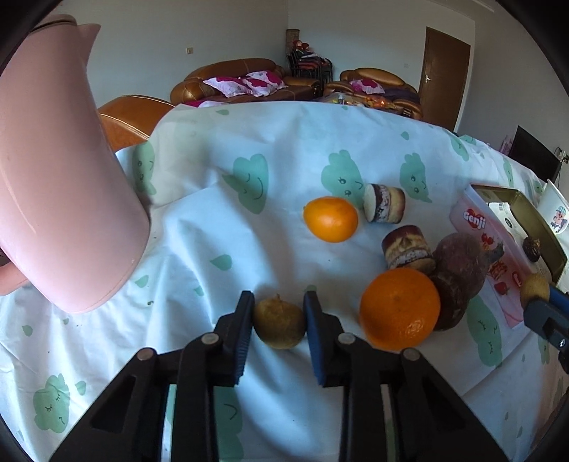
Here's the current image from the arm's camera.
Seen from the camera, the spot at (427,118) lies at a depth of 2.90 metres.
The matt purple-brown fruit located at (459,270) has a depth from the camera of 0.10 metres.
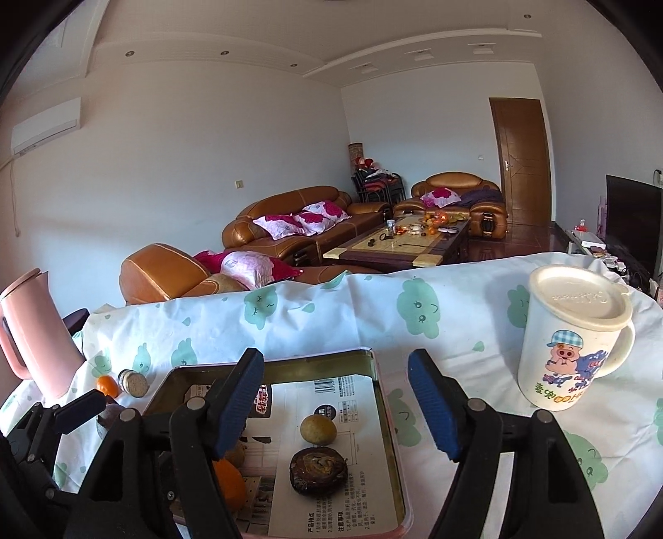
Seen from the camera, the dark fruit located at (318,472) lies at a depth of 0.13 metres.
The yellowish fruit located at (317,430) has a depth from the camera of 0.16 metres.
